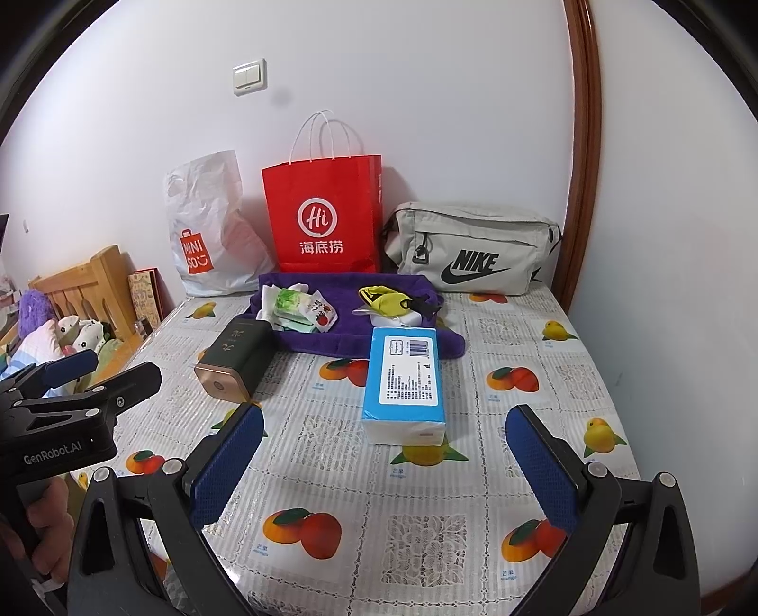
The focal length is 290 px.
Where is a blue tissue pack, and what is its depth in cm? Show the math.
Pixel: (403, 409)
Edge pixels: (365, 386), (441, 386)
Apparent size = 441 − 365 = 76 px
Physical size ≈ 8.6 cm
Distance from the camera = focal length × physical size ÷ apparent size = 290 × 8.6 ÷ 76 = 32.8 cm
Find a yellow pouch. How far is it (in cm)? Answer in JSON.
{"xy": [385, 300], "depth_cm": 45.7}
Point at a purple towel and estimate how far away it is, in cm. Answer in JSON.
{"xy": [348, 339], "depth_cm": 43.4}
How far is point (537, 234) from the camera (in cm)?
54.4
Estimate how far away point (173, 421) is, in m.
0.329
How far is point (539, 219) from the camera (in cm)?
52.9
